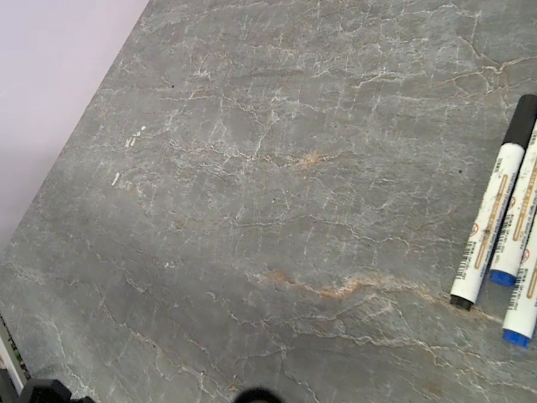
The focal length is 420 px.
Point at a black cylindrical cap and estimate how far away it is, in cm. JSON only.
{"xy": [521, 124], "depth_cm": 26.8}
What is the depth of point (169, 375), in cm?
36.8
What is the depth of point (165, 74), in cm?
54.2
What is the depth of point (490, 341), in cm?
24.6
